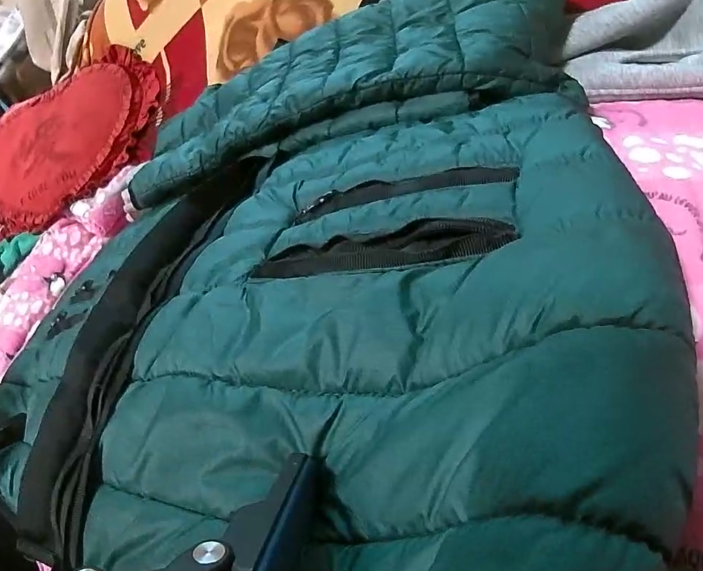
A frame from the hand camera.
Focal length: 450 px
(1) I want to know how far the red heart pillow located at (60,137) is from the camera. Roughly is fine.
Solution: I'd say 0.66 metres.
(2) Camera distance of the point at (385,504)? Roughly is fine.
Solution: It's 0.09 metres away.
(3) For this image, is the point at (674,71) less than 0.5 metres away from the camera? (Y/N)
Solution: Y
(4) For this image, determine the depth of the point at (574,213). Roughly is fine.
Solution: Around 0.13 metres.
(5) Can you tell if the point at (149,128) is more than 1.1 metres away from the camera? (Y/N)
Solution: N
